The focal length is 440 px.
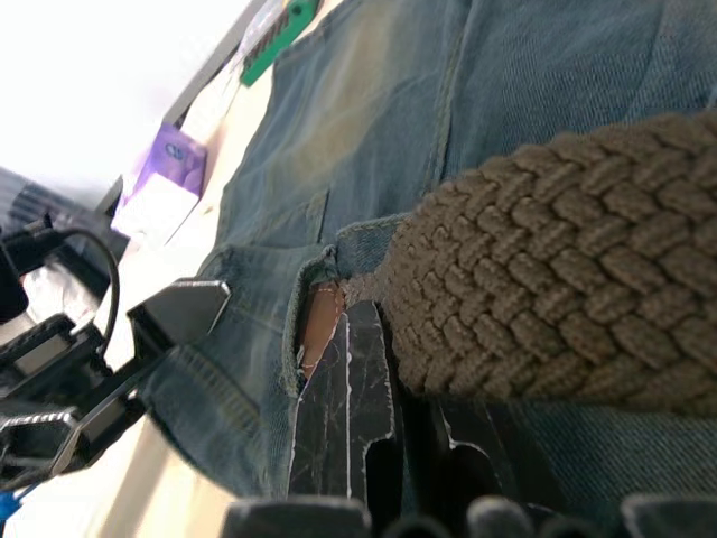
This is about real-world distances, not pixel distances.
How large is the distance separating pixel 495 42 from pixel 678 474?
0.164 meters

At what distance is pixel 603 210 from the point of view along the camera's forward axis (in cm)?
5.3

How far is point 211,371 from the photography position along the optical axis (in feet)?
0.774

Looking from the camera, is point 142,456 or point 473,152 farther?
point 142,456

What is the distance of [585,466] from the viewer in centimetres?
10.0

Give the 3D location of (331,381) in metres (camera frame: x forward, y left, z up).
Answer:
(0.068, 0.004, -0.017)

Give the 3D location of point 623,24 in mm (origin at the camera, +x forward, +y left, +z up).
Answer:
(141, -86, 80)

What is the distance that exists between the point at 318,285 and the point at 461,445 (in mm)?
134

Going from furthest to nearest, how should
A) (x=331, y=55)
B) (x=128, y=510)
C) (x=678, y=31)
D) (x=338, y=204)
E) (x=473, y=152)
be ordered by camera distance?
(x=331, y=55)
(x=128, y=510)
(x=338, y=204)
(x=473, y=152)
(x=678, y=31)

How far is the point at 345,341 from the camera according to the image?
7.3 centimetres

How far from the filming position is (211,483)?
0.234m

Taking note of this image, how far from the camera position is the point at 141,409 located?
0.689 ft

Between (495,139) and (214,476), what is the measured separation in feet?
0.627

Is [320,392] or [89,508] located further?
[89,508]

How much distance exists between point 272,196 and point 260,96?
25.2cm

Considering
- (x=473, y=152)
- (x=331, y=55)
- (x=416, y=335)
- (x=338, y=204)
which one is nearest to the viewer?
(x=416, y=335)

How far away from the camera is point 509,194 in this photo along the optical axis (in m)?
0.060

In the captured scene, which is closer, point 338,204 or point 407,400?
point 407,400

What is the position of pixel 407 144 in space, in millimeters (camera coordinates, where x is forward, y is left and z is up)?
(206, -22, 58)

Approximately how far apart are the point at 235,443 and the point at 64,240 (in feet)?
0.464

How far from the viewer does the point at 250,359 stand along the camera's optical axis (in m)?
0.212

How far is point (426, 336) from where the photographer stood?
6.4 centimetres

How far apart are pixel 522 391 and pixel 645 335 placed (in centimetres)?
1.5
